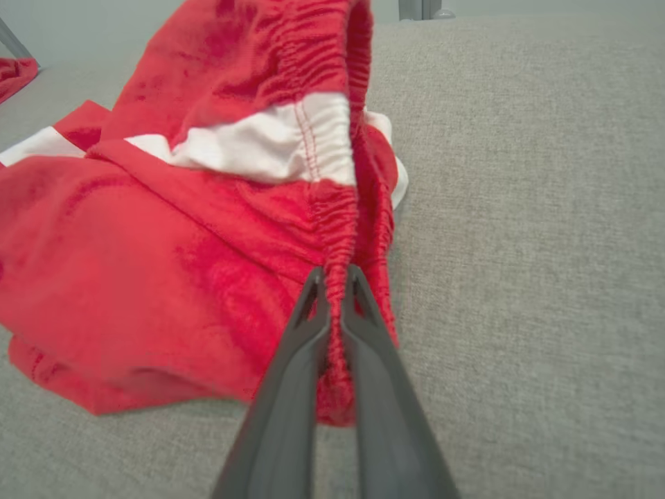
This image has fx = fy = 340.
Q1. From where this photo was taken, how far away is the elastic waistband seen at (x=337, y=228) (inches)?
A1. Estimated at 3.6 inches.

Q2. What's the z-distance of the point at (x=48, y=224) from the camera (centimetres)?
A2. Its depth is about 12.6 centimetres.

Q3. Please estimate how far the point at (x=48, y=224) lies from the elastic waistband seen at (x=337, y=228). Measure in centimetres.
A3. Close to 11.6 centimetres.

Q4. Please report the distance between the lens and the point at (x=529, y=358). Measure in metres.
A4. Looks like 0.112 metres.

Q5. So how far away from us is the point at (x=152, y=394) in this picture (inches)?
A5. It's roughly 4.8 inches from the lens.

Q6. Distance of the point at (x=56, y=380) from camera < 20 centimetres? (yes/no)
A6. Yes.

